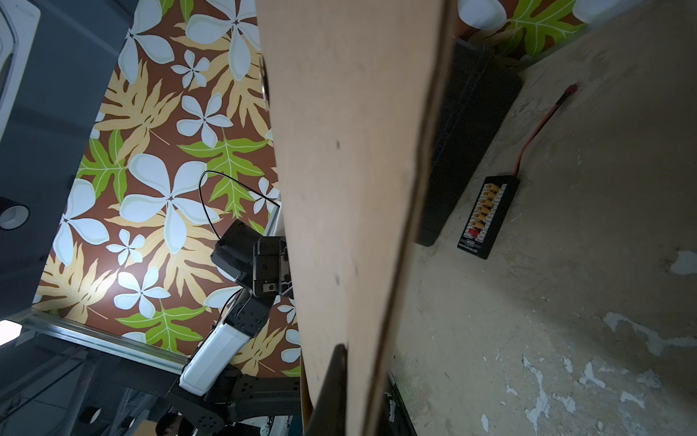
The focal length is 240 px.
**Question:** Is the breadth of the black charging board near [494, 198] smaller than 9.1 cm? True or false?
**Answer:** true

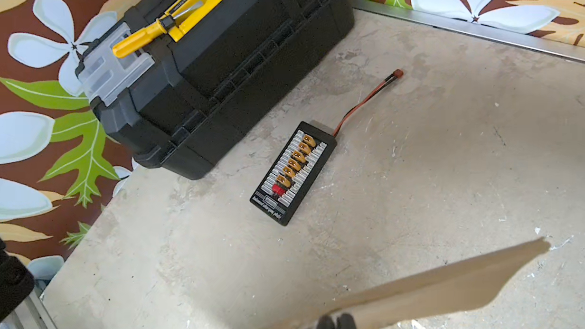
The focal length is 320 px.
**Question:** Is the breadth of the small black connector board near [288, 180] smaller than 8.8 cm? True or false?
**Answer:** true

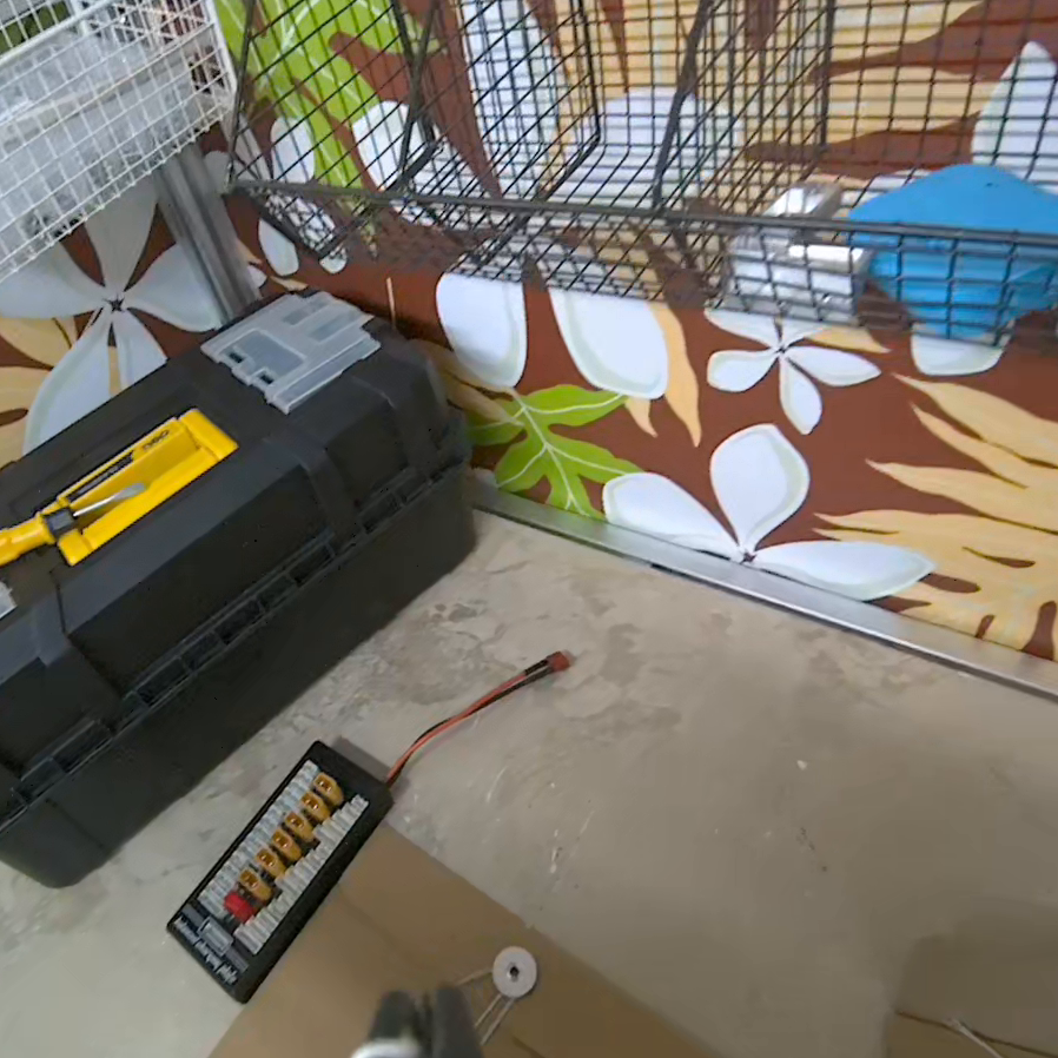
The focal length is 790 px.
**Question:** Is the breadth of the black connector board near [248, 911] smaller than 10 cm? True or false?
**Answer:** true

